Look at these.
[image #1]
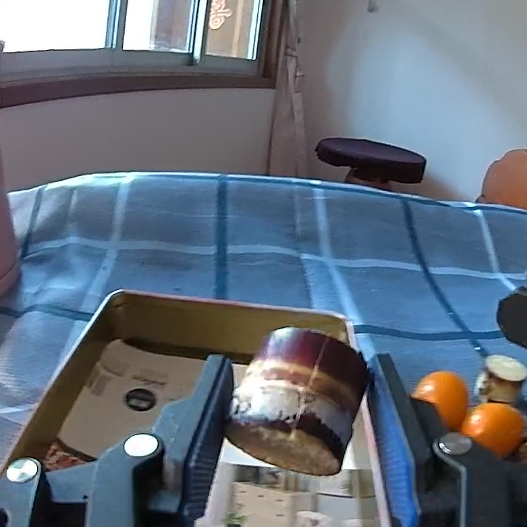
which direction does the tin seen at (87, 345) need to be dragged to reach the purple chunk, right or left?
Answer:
right
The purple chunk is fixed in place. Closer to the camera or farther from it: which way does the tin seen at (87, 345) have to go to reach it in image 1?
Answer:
closer
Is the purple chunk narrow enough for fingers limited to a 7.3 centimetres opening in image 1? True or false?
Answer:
true
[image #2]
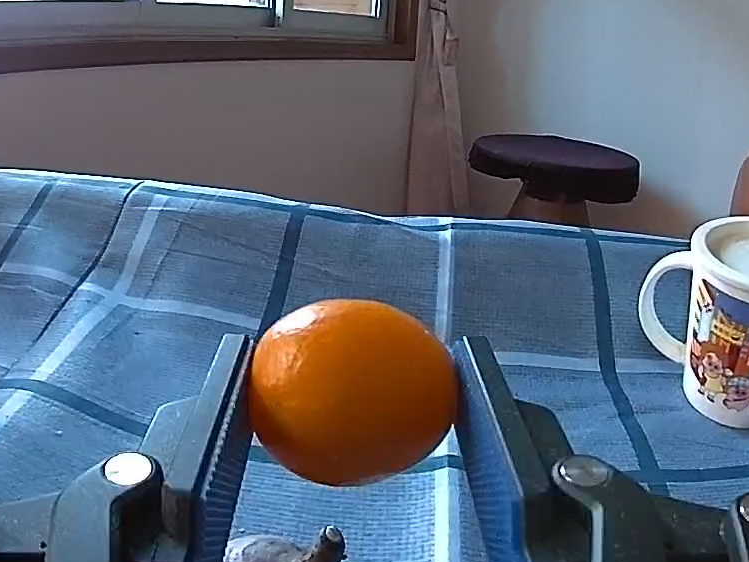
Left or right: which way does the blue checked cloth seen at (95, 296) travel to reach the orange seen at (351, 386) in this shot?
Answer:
right
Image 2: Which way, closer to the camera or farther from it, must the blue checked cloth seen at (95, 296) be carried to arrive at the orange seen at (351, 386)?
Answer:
closer
